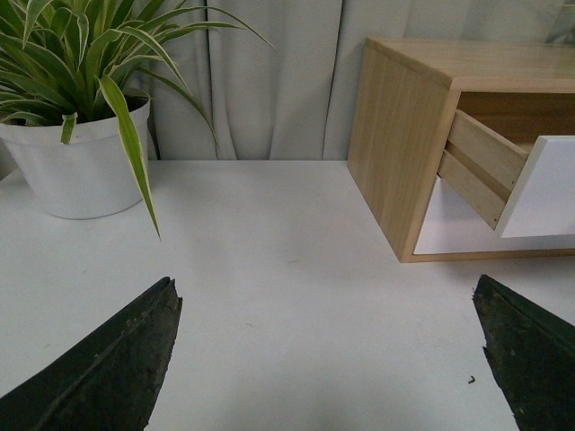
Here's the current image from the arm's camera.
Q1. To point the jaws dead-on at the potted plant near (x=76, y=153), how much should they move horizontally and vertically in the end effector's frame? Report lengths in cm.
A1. Left 24.7 centimeters, down 6.8 centimeters

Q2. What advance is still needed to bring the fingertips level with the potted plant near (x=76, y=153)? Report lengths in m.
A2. 0.308 meters

